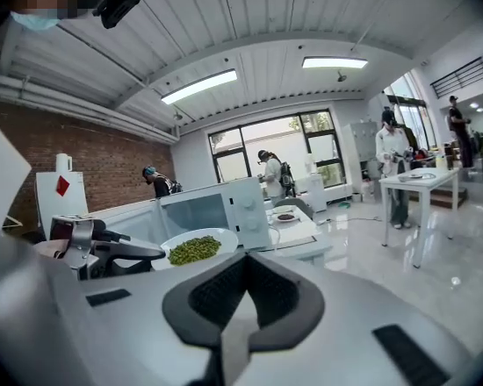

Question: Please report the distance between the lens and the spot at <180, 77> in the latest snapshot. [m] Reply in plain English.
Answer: Approximately 1.52m.

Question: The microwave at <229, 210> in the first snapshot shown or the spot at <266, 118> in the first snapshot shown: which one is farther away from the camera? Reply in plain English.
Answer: The spot at <266, 118> in the first snapshot shown, I'd say.

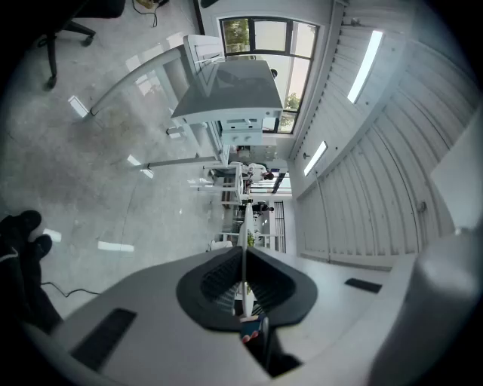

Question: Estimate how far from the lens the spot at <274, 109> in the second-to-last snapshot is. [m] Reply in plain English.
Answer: The spot at <274, 109> in the second-to-last snapshot sits about 2.83m away.

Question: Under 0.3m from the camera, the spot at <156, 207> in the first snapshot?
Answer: no

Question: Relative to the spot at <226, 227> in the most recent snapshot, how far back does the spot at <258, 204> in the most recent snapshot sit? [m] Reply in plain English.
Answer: 1.06m, approximately.

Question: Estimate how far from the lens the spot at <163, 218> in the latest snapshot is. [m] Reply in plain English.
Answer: About 1.05m from the camera.

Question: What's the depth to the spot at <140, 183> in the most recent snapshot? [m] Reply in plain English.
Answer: About 0.78m.

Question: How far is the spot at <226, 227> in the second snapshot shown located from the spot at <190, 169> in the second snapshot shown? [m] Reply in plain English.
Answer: 2.44m

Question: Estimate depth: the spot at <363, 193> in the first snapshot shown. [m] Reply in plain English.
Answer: The depth is 2.13m.

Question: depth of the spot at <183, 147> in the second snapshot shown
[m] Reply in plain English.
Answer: I'd say 1.36m.

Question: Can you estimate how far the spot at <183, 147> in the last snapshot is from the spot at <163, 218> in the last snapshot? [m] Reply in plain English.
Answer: Straight line: 0.92m.

